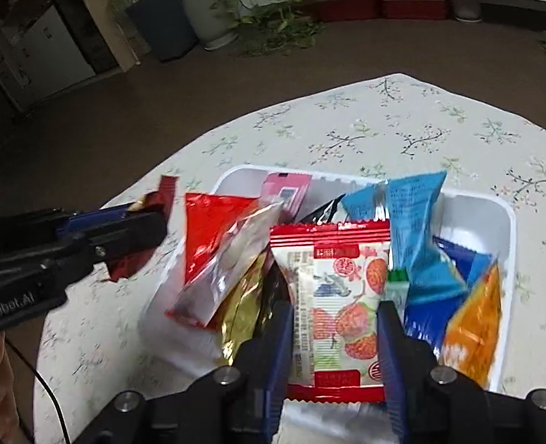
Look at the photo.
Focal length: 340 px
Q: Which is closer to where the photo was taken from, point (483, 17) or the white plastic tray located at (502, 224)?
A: The white plastic tray located at (502, 224).
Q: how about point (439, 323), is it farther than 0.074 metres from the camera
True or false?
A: true
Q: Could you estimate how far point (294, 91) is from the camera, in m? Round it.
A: About 1.36 metres from the camera.
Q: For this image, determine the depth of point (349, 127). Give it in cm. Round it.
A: Depth: 37 centimetres.
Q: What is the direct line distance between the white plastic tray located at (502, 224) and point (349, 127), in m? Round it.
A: Around 0.21 metres.
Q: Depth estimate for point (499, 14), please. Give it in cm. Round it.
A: That's 129 centimetres.
